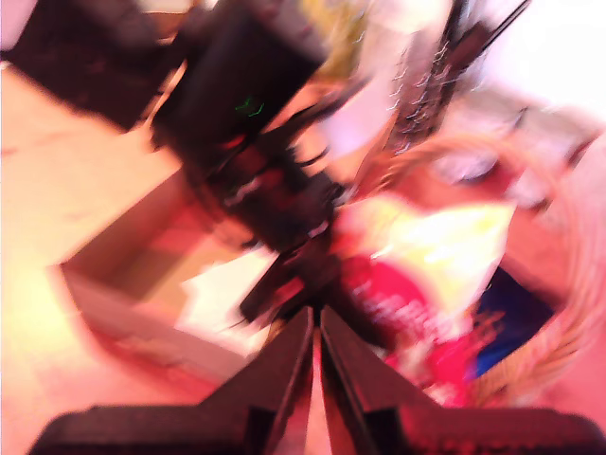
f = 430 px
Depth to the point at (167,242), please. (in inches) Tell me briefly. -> The point at (167,242) lies at roughly 19.4 in from the camera.
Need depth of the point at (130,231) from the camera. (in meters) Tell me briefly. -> The range from the camera to the point at (130,231) is 0.454 m.
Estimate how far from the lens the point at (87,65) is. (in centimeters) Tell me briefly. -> The point at (87,65) has a depth from the camera of 20.7 cm.
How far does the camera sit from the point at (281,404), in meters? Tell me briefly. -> The distance from the camera to the point at (281,404) is 0.079 m.
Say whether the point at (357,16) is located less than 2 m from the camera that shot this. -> yes
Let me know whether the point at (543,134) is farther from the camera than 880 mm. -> no
